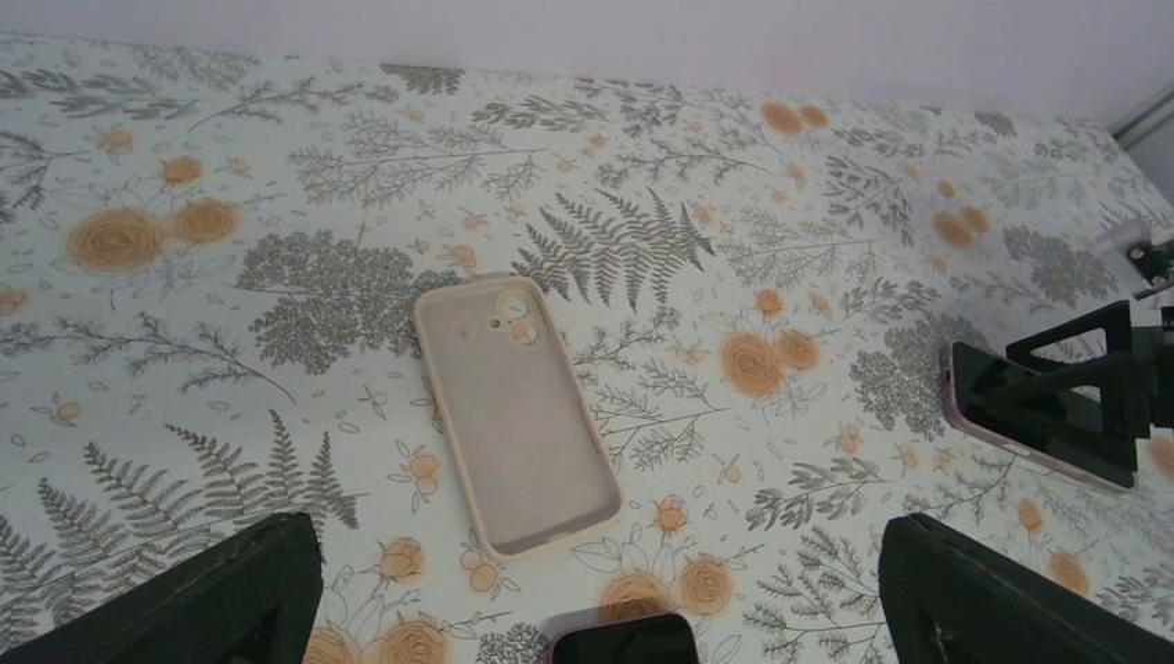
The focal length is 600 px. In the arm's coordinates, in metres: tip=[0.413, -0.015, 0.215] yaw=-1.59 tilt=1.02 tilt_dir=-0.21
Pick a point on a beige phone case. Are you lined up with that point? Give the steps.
Beige phone case: pixel (536, 473)
Where the gripper would land if it went straight down: (466, 644)
Gap right in the picture ≈ 0.027 m
Gap up in the picture ≈ 0.079 m
Picture right, in the arm's axes = (cos(yaw), sin(yaw)) = (cos(-1.59), sin(-1.59)) = (-0.019, -1.000)
Picture up, in the arm's axes = (-sin(yaw), cos(yaw)) = (1.000, -0.019)
Move = gap right · picture right + gap up · picture up = 0.027 · (-0.019, -1.000) + 0.079 · (1.000, -0.019) = (0.078, -0.029) m
Goal = tip + move = (0.413, -0.015) + (0.078, -0.029) = (0.491, -0.044) m
Distance to move = √(0.078² + (-0.029)²) = 0.083 m
Lined up (within 0.02 m)? 0.083 ≥ 0.02, so no
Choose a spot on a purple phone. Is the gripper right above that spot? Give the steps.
Purple phone: pixel (645, 639)
Where the gripper would land if it went straight down: (466, 644)
Gap right in the picture ≈ 0.082 m
Gap up in the picture ≈ 0.003 m
Picture right, in the arm's axes = (cos(yaw), sin(yaw)) = (cos(-1.59), sin(-1.59)) = (-0.019, -1.000)
Picture up, in the arm's axes = (-sin(yaw), cos(yaw)) = (1.000, -0.019)
Move = gap right · picture right + gap up · picture up = 0.082 · (-0.019, -1.000) + 0.003 · (1.000, -0.019) = (0.001, -0.082) m
Goal = tip + move = (0.413, -0.015) + (0.001, -0.082) = (0.414, -0.097) m
Distance to move = √(0.001² + (-0.082)²) = 0.082 m
Lined up (within 0.02 m)? 0.082 ≥ 0.02, so no
